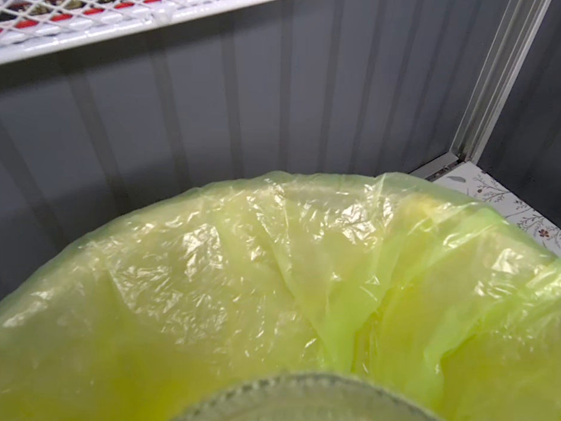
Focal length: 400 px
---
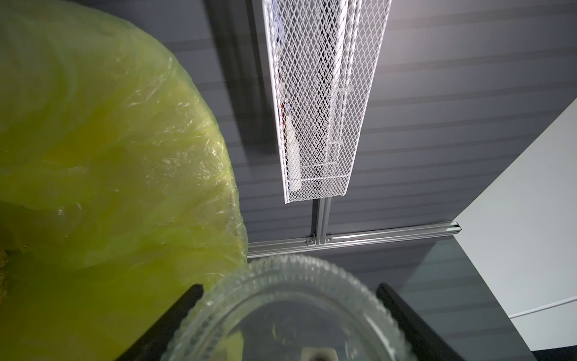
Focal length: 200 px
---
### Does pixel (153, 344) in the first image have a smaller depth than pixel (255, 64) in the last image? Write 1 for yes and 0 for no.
1

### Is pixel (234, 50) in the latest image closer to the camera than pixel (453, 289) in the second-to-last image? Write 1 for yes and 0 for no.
0

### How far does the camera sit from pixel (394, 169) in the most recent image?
51 centimeters.

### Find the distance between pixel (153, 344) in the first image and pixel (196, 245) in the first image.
4 centimeters.

